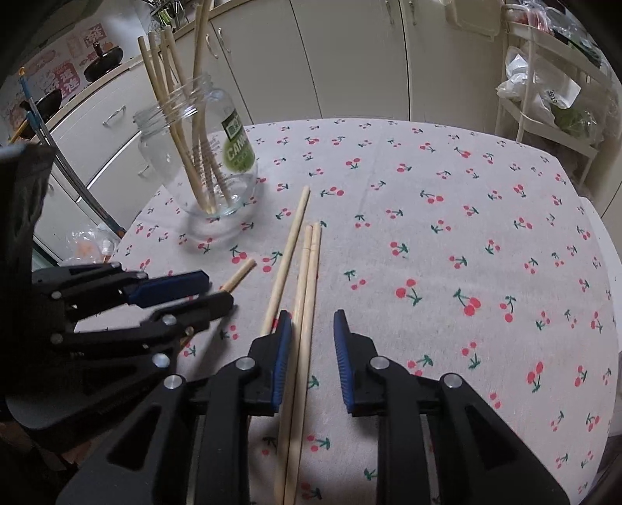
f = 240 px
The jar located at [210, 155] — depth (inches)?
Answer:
About 5.8 in.
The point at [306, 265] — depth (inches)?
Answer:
About 6.0 in.
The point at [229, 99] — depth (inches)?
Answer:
About 5.5 in.
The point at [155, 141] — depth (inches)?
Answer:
About 4.9 in.
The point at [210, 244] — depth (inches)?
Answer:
About 7.3 in.
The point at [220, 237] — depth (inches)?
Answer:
About 7.3 in.
